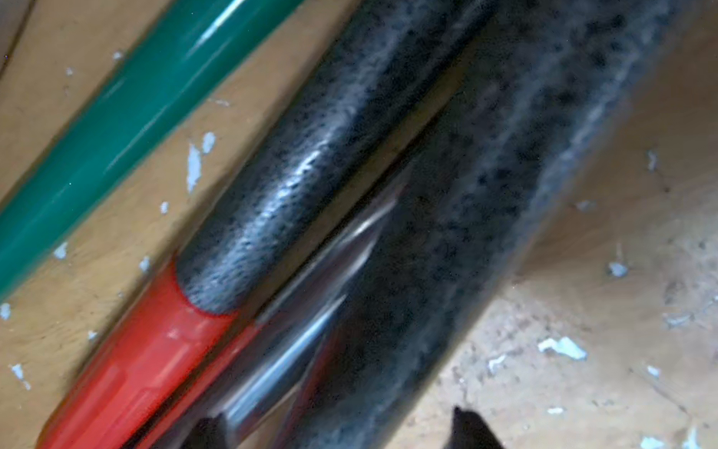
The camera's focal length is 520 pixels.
Out of pixel <644, 262> and pixel <458, 362>, closest to the camera is pixel <644, 262>.
Out of pixel <32, 38> and pixel <713, 340>, closest to the camera is pixel <713, 340>.
Out of pixel <531, 334> and pixel <35, 315>, closest to the camera is pixel <531, 334>.
The range from the camera to pixel <665, 317> is 12 cm.
distance from pixel <713, 340> to pixel <665, 317> is roughly 1 cm
The real-world distance between pixel <531, 334> and pixel <644, 262> is approximately 3 cm.
